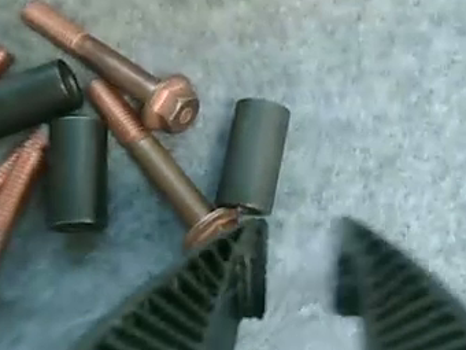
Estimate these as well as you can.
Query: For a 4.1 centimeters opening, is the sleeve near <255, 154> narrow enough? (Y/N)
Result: Y.
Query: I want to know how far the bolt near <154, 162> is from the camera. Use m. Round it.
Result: 0.19 meters.
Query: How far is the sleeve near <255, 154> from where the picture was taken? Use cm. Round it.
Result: 19 centimeters.
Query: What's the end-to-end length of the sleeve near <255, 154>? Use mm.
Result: 34 millimeters.
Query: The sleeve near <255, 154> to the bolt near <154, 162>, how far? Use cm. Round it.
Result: 3 centimeters.
